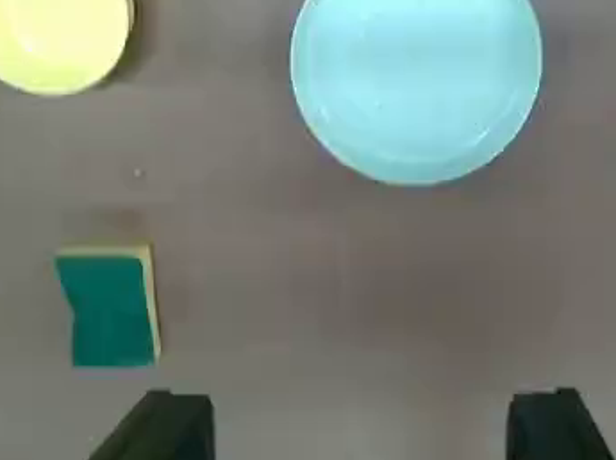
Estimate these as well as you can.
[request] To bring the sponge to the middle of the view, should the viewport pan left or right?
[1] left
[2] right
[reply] [1] left
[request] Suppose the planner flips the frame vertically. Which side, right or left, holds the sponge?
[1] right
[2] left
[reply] [2] left
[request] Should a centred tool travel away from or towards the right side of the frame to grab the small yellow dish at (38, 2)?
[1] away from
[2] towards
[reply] [1] away from
